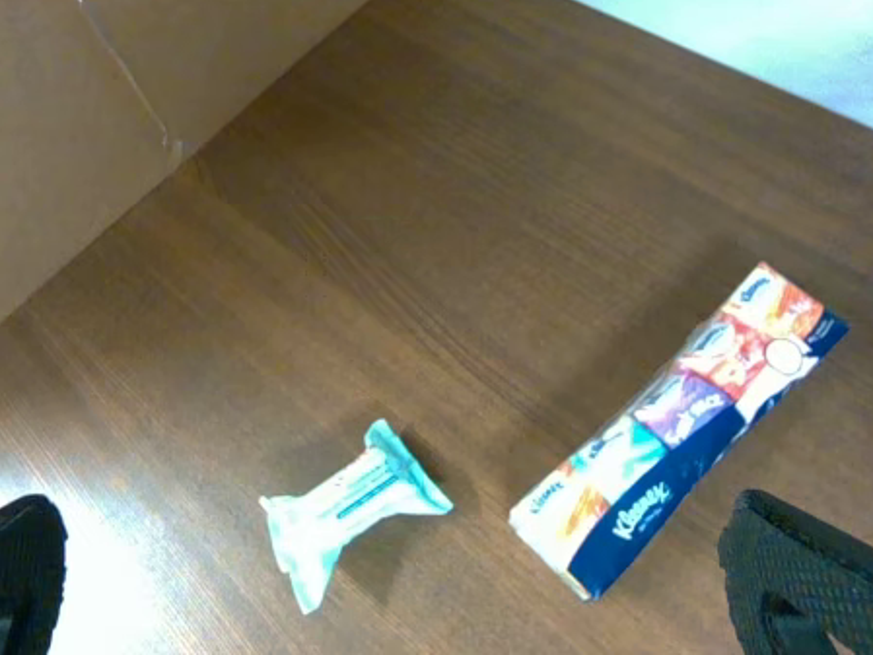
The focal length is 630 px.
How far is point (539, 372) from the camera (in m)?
0.509
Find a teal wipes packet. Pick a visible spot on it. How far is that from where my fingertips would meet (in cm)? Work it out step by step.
Where the fingertips would meet: pixel (411, 530), depth ≈ 9.5 cm
Teal wipes packet: pixel (380, 488), depth ≈ 43.7 cm
Forward = object depth - fingertip depth = 43.7 - 9.5 = 34.2 cm
Right of the fingertips ≈ -2.5 cm
Down from the fingertips ≈ 9.2 cm
Distance = √(forward² + right² + down²) = √(34.2² + (-2.5)² + 9.2²) = 35.5 cm
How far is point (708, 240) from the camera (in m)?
0.544
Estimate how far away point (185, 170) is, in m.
0.652
